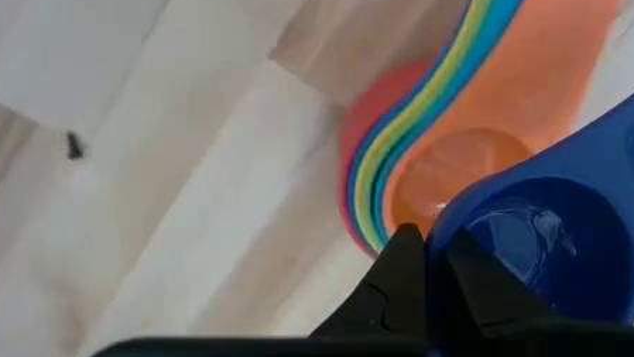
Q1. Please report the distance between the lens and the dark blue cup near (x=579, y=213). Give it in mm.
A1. 109 millimetres

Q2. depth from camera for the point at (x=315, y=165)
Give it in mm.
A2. 221 millimetres

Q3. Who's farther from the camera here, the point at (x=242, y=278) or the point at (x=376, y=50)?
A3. the point at (x=242, y=278)

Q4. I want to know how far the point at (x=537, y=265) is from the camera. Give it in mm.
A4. 114 millimetres

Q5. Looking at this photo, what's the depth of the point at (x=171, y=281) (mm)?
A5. 248 millimetres

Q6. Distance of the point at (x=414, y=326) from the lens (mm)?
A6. 61 millimetres

